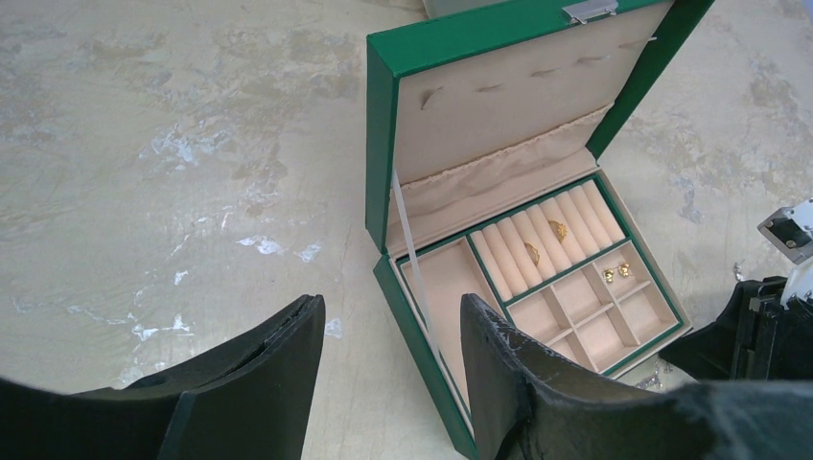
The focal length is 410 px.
If you read the photo like a line of Hebrew text, does the charm at pixel <560, 230> come before or after the middle?
Before.
Splitting the image down the middle, would the right piece hold less or more of the charm at pixel <560, 230> than the left piece?
More.
